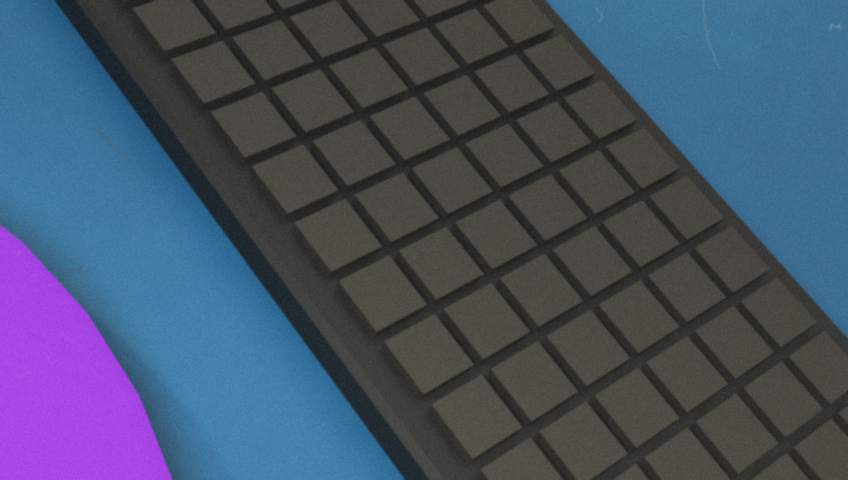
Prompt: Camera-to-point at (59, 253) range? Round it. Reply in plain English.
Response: From where the picture was taken, the point at (59, 253) is about 0.32 m away.

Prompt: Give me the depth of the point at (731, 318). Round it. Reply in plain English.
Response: The camera sees the point at (731, 318) at a depth of 0.35 m.

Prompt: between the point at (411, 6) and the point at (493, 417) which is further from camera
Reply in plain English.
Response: Between the point at (411, 6) and the point at (493, 417), the one lying at greater depth is the point at (411, 6).

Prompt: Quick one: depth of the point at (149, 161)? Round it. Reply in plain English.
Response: The camera sees the point at (149, 161) at a depth of 0.34 m.

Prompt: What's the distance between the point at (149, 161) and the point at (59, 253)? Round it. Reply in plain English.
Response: Measured in 3D, the distance from the point at (149, 161) to the point at (59, 253) is 0.04 m.

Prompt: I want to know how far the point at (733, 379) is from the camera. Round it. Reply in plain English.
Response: In camera coordinates, the point at (733, 379) has a depth of 0.34 m.

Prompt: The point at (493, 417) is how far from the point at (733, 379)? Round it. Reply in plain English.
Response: The direct distance between the point at (733, 379) and the point at (493, 417) works out to 0.07 m.

